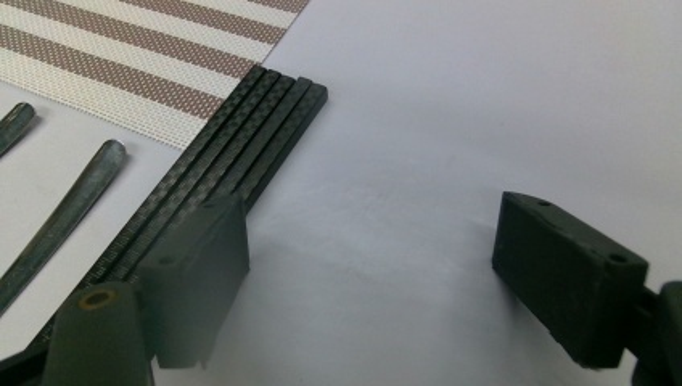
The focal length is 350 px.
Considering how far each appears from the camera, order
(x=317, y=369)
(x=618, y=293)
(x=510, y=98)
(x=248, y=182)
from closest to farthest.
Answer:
1. (x=618, y=293)
2. (x=317, y=369)
3. (x=248, y=182)
4. (x=510, y=98)

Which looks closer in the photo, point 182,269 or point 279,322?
point 182,269

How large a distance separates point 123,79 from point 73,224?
63mm

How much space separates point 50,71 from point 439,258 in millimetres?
168

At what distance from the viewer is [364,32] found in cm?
15.1

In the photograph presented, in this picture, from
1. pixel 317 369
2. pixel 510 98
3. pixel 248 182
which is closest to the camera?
pixel 317 369

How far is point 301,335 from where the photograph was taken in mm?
93

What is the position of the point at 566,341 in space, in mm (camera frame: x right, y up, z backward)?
(43, -29, -66)

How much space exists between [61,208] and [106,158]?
0.020 metres

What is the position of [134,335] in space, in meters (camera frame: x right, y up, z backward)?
(-0.030, -0.021, -0.051)

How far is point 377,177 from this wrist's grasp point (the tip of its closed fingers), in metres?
0.014

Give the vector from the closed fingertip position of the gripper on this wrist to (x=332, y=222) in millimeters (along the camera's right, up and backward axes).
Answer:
(-11, -1, 3)

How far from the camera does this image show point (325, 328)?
0.309 ft

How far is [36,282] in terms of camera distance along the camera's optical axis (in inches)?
3.98

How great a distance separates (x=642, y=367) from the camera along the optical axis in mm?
58

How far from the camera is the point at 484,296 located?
9.8 cm

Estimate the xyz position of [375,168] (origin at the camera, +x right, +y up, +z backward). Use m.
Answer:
(0.012, 0.008, -0.118)

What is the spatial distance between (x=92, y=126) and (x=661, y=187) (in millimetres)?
199

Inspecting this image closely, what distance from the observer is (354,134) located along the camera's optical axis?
12.5 centimetres

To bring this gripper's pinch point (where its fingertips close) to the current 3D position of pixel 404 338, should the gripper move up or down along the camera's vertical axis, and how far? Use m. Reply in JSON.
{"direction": "down", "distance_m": 0.031}

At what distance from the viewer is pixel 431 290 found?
0.324 feet

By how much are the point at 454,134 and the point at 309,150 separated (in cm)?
5.2

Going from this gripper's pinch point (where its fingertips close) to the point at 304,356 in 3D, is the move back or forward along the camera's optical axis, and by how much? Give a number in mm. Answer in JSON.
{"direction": "back", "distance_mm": 21}

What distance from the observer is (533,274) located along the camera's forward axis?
7.6cm

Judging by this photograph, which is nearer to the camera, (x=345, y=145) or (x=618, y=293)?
(x=618, y=293)

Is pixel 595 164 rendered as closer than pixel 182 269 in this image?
No
